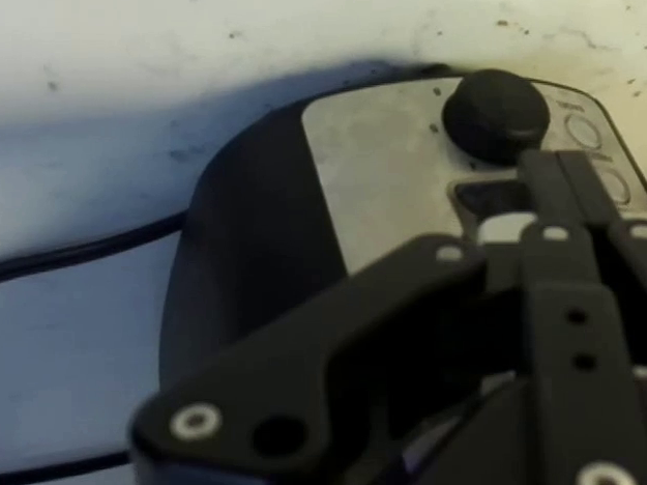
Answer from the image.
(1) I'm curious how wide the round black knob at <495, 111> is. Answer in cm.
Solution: 3
